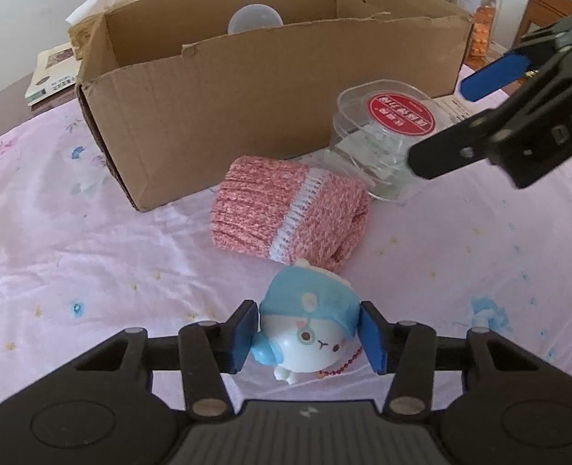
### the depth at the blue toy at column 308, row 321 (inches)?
5.0 inches

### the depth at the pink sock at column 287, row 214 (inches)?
7.0 inches

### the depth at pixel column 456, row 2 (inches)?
12.9 inches

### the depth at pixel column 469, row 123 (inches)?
4.5 inches

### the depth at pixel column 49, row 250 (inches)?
8.2 inches

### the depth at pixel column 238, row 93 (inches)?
7.3 inches

